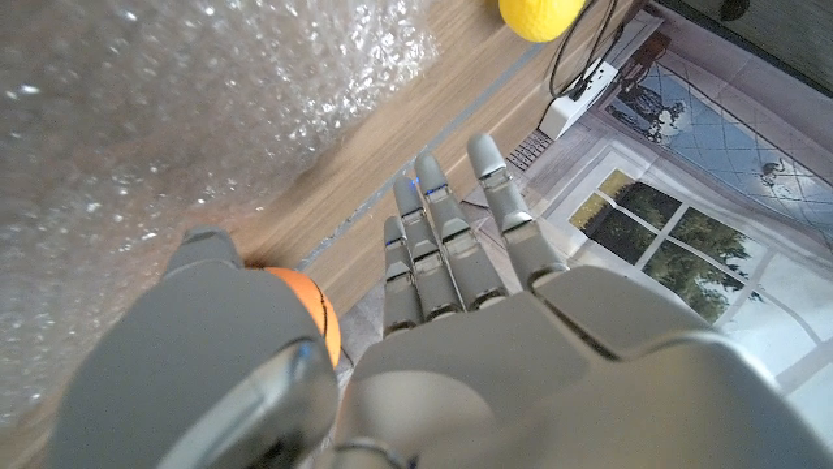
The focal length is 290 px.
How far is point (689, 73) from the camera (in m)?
0.571
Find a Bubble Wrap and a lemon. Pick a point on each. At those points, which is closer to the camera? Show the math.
Bubble Wrap: at (180, 99), depth: about 13.0 cm
Lemon: at (539, 18), depth: about 20.6 cm
Depths: 13.0 < 20.6
Closer: Bubble Wrap
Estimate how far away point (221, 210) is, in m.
0.187
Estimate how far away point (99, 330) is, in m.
0.184
